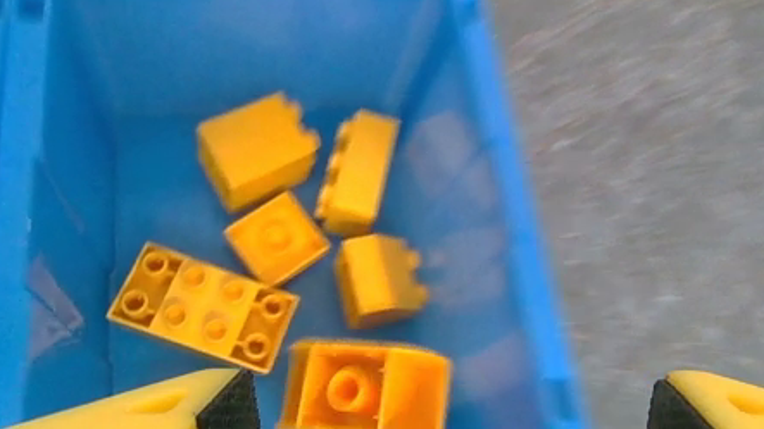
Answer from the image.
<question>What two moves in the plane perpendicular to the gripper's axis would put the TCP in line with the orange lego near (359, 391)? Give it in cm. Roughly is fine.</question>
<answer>Left 3 cm / down 11 cm</answer>
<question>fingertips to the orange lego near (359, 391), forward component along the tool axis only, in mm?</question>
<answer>Approx. 114 mm</answer>
